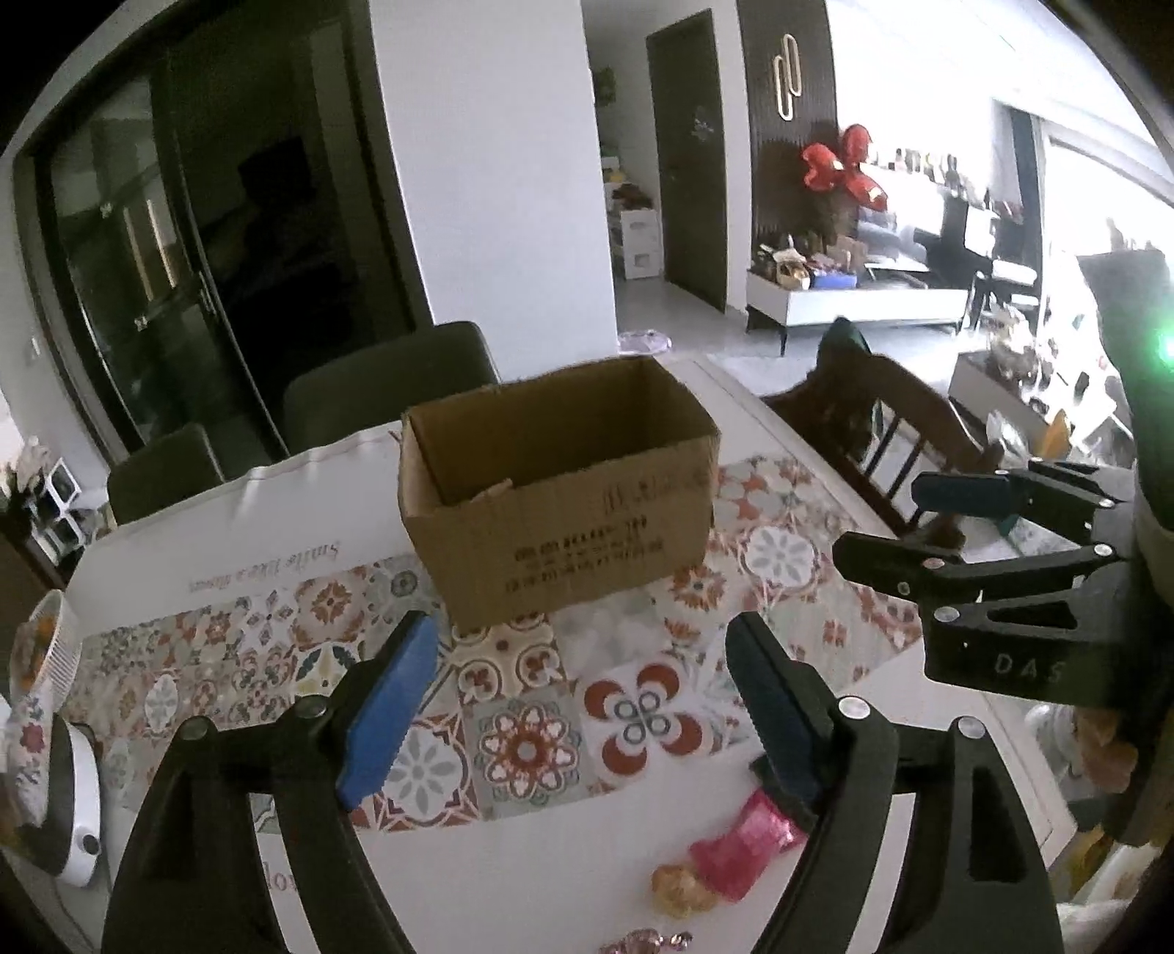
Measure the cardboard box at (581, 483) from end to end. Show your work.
Real span ≈ 22.0 cm
Edges: (405, 526), (717, 451)
Apparent span = √((717 - 405)² + (526 - 451)²) = 321 px
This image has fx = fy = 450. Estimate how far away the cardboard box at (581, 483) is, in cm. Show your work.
Distance from the camera = focal length × real span / apparent span = 450 × 22.0 / 321 = 30.8 cm
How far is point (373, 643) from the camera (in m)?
0.380
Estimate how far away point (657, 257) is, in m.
3.214
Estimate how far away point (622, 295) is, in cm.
309.6
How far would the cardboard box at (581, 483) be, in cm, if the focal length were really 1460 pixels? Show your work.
Distance from the camera = focal length × real span / apparent span = 1460 × 22.0 / 321 = 100.1 cm
